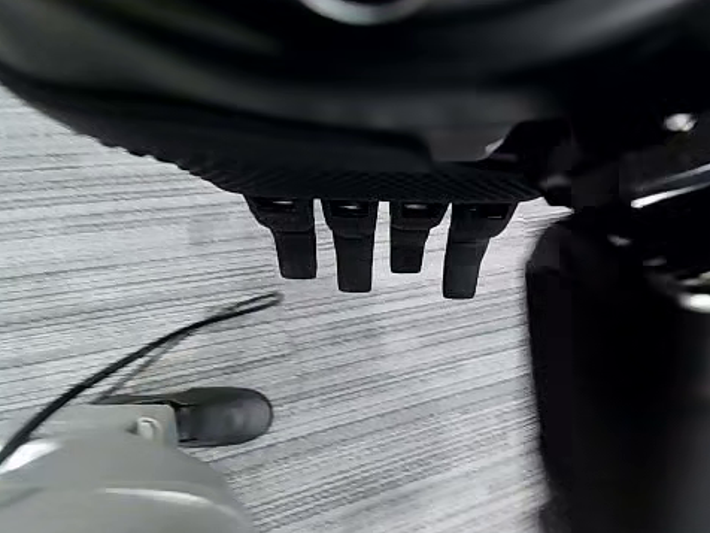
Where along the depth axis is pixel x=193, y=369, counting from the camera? Roughly 0.577 m.
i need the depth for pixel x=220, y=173 Roughly 0.083 m.
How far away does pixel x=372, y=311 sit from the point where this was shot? Roughly 0.637 m.
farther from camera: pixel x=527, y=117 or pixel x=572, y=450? Pixel x=572, y=450.
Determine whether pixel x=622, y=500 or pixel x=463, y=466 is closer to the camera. Pixel x=622, y=500.
